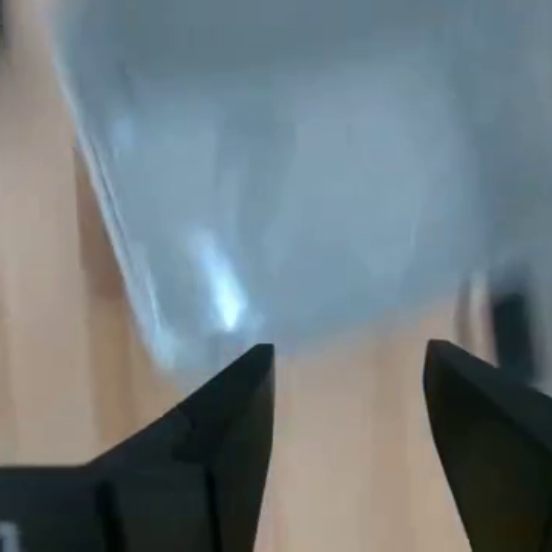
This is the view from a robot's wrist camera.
What's the straight-line gap from fingertip to the blurred grey-white basket at (342, 169) in inches? Roughly 9.4 inches.
